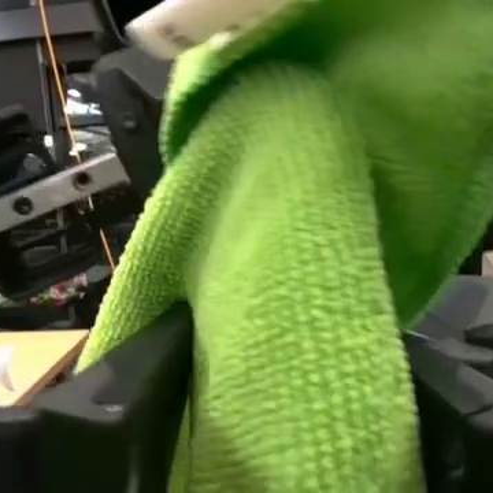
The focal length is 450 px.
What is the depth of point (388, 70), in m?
0.08
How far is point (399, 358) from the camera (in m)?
0.07
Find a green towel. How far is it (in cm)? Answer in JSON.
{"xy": [354, 121], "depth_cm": 8.2}
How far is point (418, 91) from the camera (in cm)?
7.8
